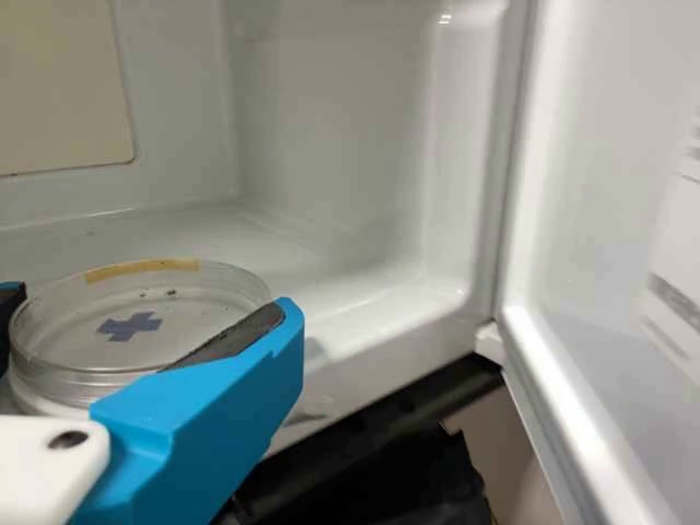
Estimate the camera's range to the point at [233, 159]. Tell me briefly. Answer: Measured from the camera, the point at [233, 159] is 44.0 cm away.
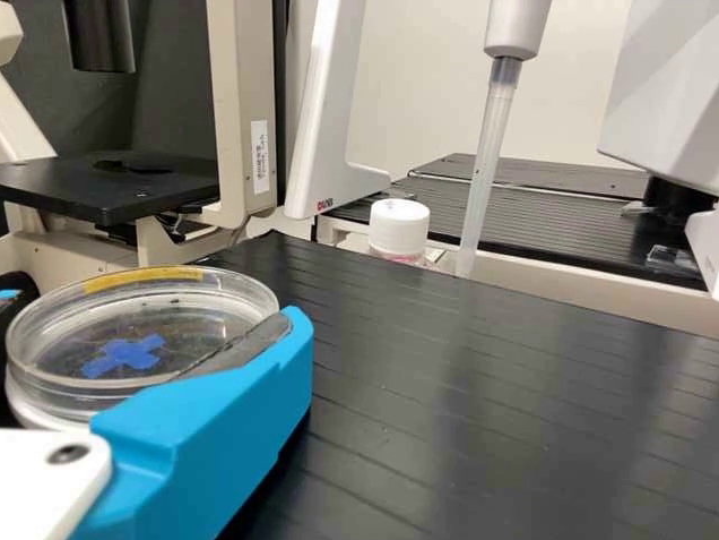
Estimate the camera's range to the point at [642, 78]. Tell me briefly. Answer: Measured from the camera, the point at [642, 78] is 46.9 cm away.
